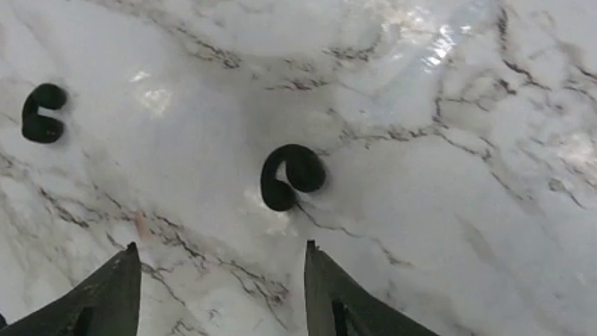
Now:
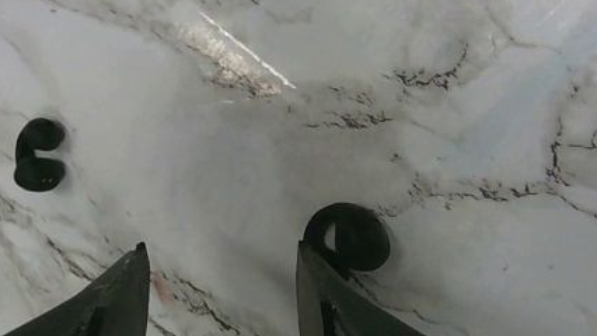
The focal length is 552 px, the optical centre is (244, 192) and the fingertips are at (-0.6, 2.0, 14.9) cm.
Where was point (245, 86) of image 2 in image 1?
[221, 59]
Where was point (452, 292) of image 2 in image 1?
[369, 211]
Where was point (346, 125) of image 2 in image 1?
[296, 87]
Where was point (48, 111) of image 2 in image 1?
[54, 79]
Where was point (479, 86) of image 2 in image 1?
[389, 59]
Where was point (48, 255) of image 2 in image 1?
[40, 204]
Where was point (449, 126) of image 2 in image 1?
[368, 87]
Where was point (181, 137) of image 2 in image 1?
[167, 100]
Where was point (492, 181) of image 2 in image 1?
[397, 126]
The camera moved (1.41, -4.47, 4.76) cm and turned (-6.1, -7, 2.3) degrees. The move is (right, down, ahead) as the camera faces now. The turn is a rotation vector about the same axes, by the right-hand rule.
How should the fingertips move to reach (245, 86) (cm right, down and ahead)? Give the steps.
Same point in image 1: (221, 59)
Lens distortion: small
Corrected for the turn = (221, 59) rotated by (6.1, 7, -2.3) degrees = (282, -6)
Shift in y = -6 - 86 = -92 px
Pixels from centre = -6 - 192 = -198 px
Depth = (focal length × move down - pixels from centre × move ahead) / shift = (552 × (-4.47) - (-198) × 4.76) / (-92) = (-2467.44 - (-942.48)) / (-92) = -1524.96 / (-92) = 16.6 cm
Right of the camera = (x - centre x) × depth / focal length = (245 - 244) × 16.6 / 552 = 0.0 cm
Down from the camera = (y - centre y) × depth / focal length = (86 - 192) × 16.6 / 552 = -3.2 cm
Offset = (right, down, depth) - fingertips = (0.0, -3.2, 16.6) - (-0.6, 2.0, 14.9) = (0.6, -5.2, 1.7) cm
Between the fingers? no
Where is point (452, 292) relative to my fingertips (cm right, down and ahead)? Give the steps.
Same point in image 1: (369, 211)
Lens distortion: small
Corrected for the turn = (369, 211) rotated by (6.1, 7, -2.3) degrees = (442, 145)
Shift in y = 145 - 292 = -147 px
Pixels from centre = 145 - 192 = -47 px
Depth = (focal length × move down - pixels from centre × move ahead) / shift = (552 × (-4.47) - (-47) × 4.76) / (-147) = (-2467.44 - (-223.72)) / (-147) = -2243.72 / (-147) = 15.3 cm
Right of the camera = (x - centre x) × depth / focal length = (452 - 244) × 15.3 / 552 = 5.8 cm
Down from the camera = (y - centre y) × depth / focal length = (292 - 192) × 15.3 / 552 = 2.8 cm
Offset = (right, down, depth) - fingertips = (5.8, 2.8, 15.3) - (-0.6, 2.0, 14.9) = (6.4, 0.8, 0.4) cm
Between the fingers? no
